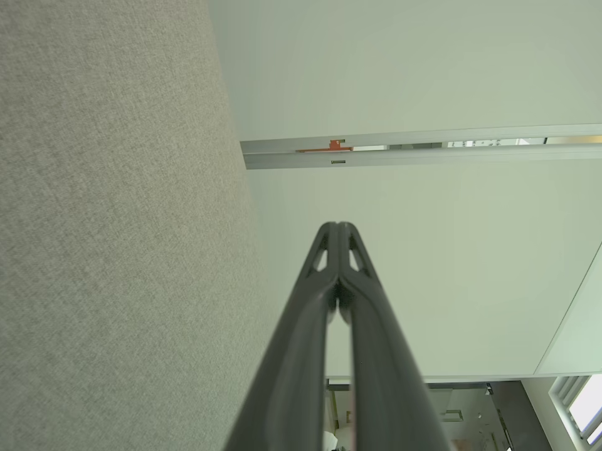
Input: Compute the depth of pixel (108, 369) in camera coordinates. In inches, please. Use a full sentence.
Output: From the viewpoint of this photo, pixel (108, 369) is 7.7 in away.
Input: Check if pixel (168, 29) is closer to camera than pixel (414, 319).
Output: Yes
Input: Camera distance of pixel (412, 199)? In inches, please. Use a full sentence.
Output: By my estimate, pixel (412, 199) is 30.9 in from the camera.
Input: Which is at less depth: pixel (597, 210) or pixel (559, 277)? Use a full sentence.
Output: In this photo, of pixel (597, 210) and pixel (559, 277), the one closer to the camera is pixel (597, 210).
Input: Estimate how far from the lens pixel (175, 233) is. In inches, please. Use a full sentence.
Output: The distance from the camera to pixel (175, 233) is 10.2 in.
Input: Estimate the true distance between pixel (168, 29) and pixel (175, 233). In inches, please. Use a full sentence.
Output: Pixel (175, 233) lies at a distance from pixel (168, 29) of about 6.8 in.
Input: Pixel (108, 369) is how far from pixel (412, 199)? In inches, please. Use a full sentence.
Output: distance from pixel (412, 199) to pixel (108, 369) is roughly 29.2 in
